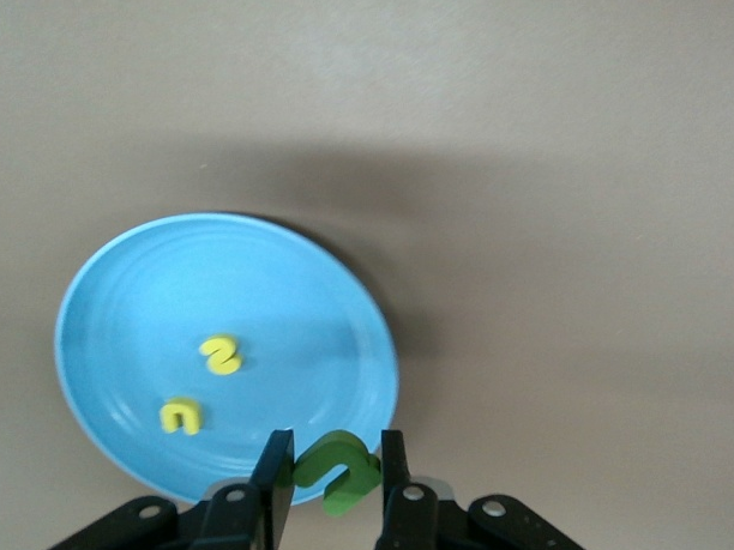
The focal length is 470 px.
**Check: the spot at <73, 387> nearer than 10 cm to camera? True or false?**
False.

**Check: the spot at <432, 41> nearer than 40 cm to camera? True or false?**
True.

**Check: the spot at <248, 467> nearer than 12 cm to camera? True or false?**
False.

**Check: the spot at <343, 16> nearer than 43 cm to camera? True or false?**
True.

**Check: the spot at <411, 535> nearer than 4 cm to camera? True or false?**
False.

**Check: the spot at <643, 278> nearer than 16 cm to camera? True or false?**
False.

